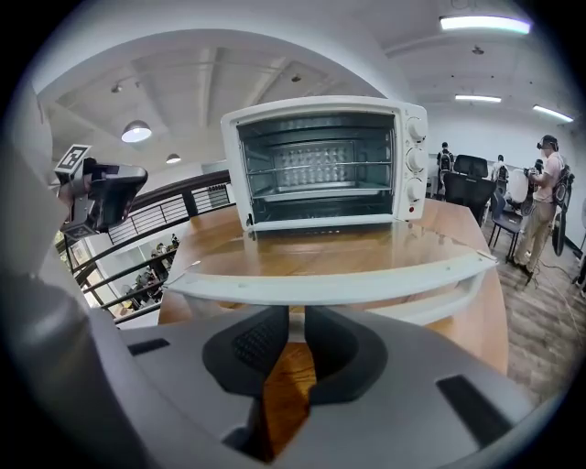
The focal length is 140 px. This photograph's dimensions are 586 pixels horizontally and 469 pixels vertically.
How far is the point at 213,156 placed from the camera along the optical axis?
15.058 feet

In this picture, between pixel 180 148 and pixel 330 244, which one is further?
pixel 180 148

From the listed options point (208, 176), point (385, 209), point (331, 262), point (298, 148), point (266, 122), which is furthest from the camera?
point (208, 176)

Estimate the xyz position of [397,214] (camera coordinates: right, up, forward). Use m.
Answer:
(0.221, 0.039, 0.261)

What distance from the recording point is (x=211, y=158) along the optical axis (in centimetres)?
460.4

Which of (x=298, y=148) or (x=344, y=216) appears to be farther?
(x=298, y=148)

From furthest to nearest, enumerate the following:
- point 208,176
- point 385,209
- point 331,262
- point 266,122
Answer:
point 208,176
point 385,209
point 266,122
point 331,262

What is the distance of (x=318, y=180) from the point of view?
1.561 feet

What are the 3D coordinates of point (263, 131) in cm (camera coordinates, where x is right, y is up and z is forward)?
(-7.3, 22.2, 25.9)

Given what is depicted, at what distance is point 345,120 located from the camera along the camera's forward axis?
23.2cm

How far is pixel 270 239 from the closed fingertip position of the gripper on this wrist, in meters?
0.184

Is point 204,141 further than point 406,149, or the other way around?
point 204,141

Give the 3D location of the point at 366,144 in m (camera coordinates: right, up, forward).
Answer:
(0.203, 0.256, 0.335)

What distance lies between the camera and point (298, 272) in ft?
0.593

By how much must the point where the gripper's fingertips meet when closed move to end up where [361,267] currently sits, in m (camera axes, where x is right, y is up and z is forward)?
(0.094, 0.007, 0.067)

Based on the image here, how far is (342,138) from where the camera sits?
1.209ft

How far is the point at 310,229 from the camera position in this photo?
0.957 ft

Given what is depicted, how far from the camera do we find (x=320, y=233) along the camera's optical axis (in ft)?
0.933

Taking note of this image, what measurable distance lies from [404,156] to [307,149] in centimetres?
31.1

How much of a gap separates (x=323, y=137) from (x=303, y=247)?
329 mm

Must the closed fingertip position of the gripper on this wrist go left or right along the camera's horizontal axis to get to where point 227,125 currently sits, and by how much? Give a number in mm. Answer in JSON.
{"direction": "left", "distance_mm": 126}

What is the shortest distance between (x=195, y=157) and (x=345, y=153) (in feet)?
20.217

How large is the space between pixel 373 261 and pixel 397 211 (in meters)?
0.165

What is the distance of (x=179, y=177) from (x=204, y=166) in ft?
3.729

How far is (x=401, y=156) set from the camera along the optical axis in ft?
0.694

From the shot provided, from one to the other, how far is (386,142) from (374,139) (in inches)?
2.65
